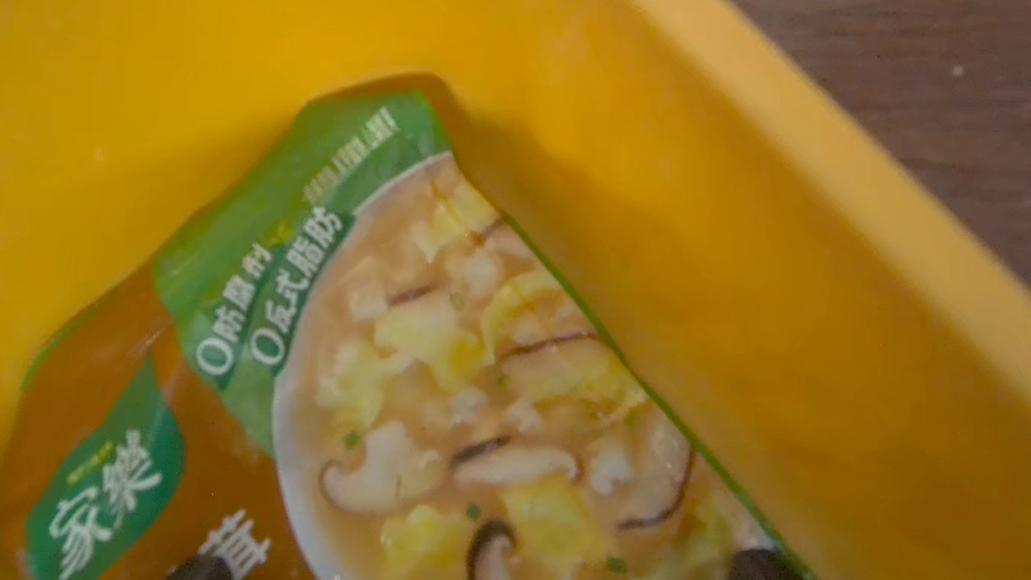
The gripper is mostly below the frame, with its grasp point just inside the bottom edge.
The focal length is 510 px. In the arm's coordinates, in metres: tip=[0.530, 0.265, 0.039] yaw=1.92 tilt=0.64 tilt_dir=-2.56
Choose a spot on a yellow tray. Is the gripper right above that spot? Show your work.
Yellow tray: pixel (29, 94)
Spot straight below the gripper: (455, 565)
Gap right in the image ≈ -0.064 m
Gap up in the image ≈ 0.075 m
Image right, in the arm's axes = (cos(yaw), sin(yaw)) = (cos(1.92), sin(1.92)) = (-0.342, 0.940)
Image up, in the arm's axes = (-sin(yaw), cos(yaw)) = (-0.940, -0.342)
Move = gap right · image right + gap up · image up = -0.064 · (-0.342, 0.940) + 0.075 · (-0.940, -0.342) = (-0.049, -0.086) m
Goal = tip + move = (0.530, 0.265) + (-0.049, -0.086) = (0.481, 0.179) m
Length of the move = √((-0.049)² + (-0.086)²) = 0.099 m
Lined up (within 0.02 m)? 0.099 ≥ 0.02, so no
